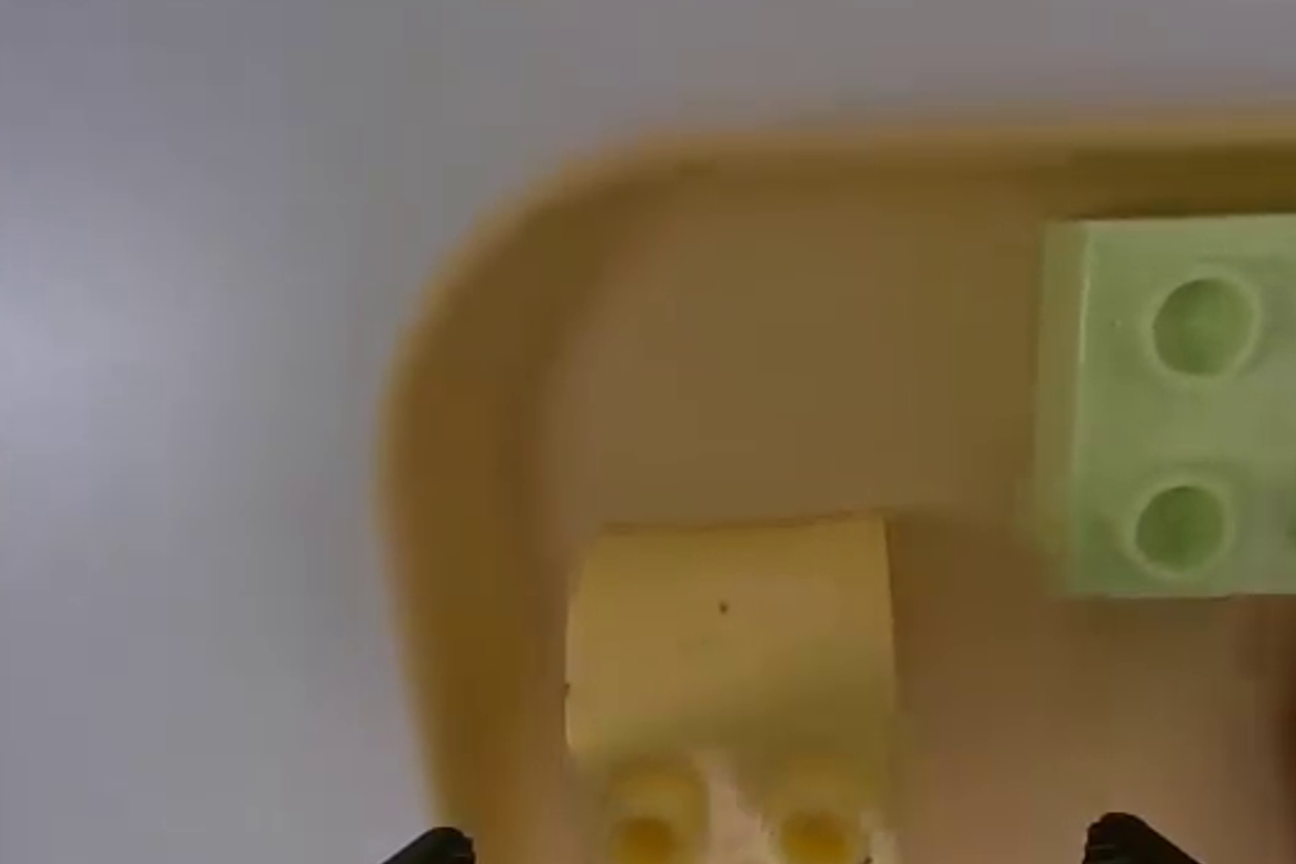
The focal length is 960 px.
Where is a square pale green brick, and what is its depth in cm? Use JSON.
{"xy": [1280, 408], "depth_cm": 7.8}
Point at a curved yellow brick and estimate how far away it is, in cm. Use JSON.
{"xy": [730, 639], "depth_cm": 9.1}
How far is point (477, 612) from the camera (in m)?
0.11
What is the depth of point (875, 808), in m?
0.09
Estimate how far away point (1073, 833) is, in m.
0.12
